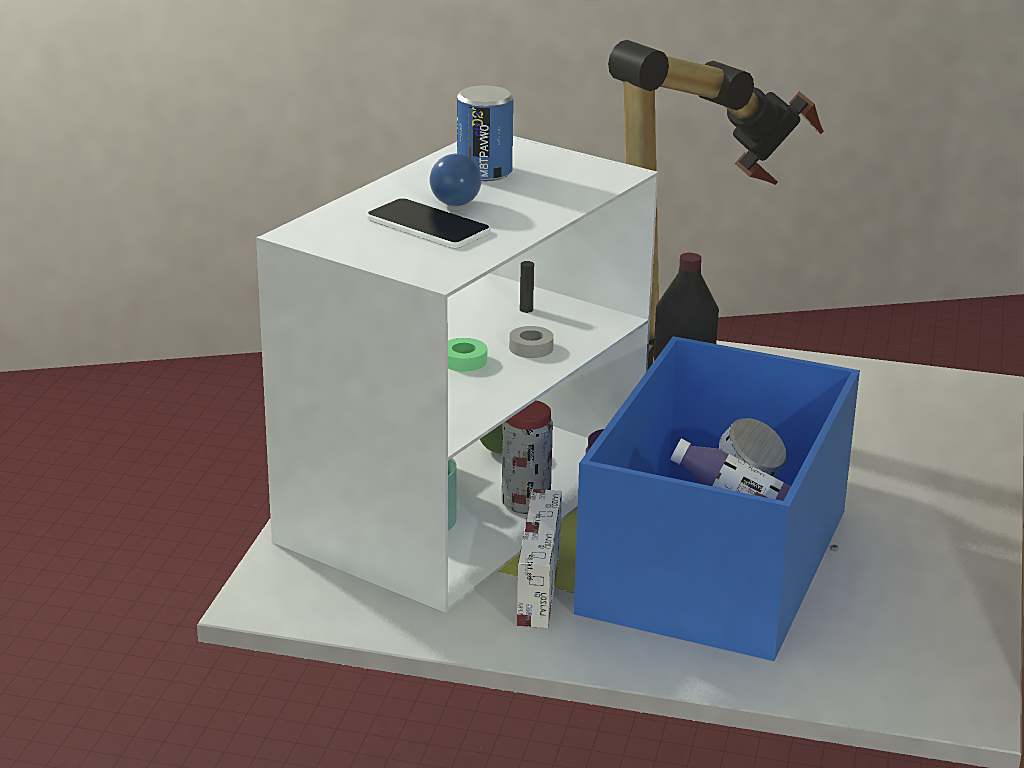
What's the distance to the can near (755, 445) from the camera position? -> The estimated depth of the can near (755, 445) from the camera is 2.41 m.
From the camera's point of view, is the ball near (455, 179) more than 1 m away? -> yes
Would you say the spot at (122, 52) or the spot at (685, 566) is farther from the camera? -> For the spot at (122, 52) versus the spot at (685, 566), the deeper object is the spot at (122, 52).
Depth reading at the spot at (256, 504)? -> The spot at (256, 504) has a depth from the camera of 4.23 m.
